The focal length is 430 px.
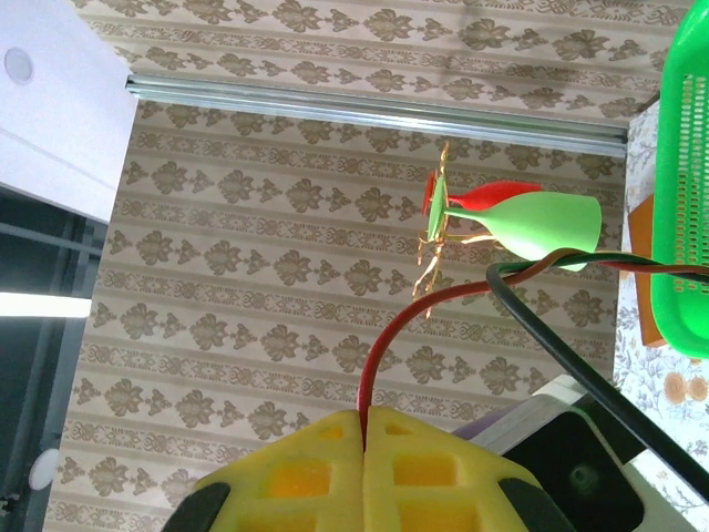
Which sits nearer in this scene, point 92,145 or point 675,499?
point 675,499

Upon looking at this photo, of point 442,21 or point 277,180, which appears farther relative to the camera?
point 277,180

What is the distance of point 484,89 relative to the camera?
0.737 metres

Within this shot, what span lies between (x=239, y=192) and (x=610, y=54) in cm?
65.3

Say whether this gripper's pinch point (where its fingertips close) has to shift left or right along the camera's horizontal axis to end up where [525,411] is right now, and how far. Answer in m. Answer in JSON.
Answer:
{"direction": "right", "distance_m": 0.055}

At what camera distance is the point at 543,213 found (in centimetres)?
44.8

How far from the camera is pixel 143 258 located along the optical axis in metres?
0.830

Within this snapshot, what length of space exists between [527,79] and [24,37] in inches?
69.98

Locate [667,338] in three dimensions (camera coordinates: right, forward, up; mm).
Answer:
(309, 426, -73)

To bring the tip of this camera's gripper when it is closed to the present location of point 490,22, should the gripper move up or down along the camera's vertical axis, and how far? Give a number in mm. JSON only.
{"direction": "up", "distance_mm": 366}

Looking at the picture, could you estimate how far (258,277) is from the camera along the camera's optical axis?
0.817m

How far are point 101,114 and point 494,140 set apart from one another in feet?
6.183

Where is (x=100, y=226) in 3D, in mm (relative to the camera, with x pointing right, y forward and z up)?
(-1641, 2734, 249)

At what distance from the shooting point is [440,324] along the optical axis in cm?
79.2

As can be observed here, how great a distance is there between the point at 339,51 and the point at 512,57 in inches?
10.55

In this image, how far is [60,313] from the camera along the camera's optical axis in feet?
7.172

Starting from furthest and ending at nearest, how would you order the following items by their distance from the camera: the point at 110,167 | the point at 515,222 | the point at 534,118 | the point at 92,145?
the point at 110,167, the point at 92,145, the point at 534,118, the point at 515,222

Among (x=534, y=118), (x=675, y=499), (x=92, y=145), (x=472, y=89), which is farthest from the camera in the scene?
(x=92, y=145)

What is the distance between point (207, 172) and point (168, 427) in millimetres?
486

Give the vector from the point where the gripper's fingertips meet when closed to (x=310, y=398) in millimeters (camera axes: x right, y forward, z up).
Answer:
(-86, 691, -205)

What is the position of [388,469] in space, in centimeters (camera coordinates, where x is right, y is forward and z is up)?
(0.5, 6.7, -3.2)

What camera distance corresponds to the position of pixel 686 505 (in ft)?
1.646

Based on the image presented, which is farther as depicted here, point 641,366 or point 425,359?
point 425,359

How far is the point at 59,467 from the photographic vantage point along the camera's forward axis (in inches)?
30.97

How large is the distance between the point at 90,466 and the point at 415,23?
36.56 inches

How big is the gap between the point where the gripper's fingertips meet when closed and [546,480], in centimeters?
7.4

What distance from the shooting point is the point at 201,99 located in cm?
84.8
